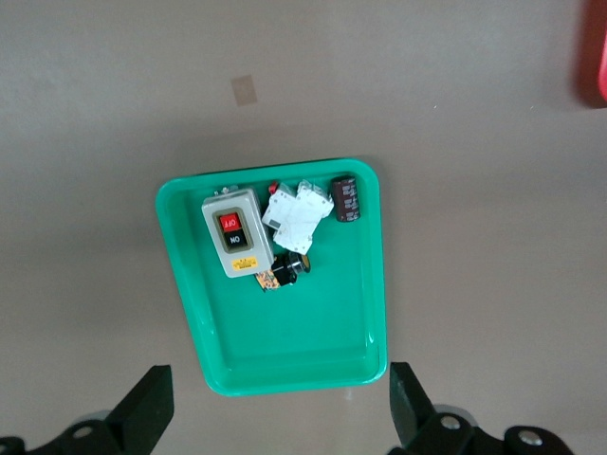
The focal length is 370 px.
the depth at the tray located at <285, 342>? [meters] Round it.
0.54 m.
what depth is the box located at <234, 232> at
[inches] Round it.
About 16 in.
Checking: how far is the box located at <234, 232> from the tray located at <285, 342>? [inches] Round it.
Best guess: 8 in.
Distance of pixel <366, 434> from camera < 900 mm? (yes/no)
yes
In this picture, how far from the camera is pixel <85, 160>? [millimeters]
About 439 mm from the camera.
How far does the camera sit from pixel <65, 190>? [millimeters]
I'd say 453 mm.
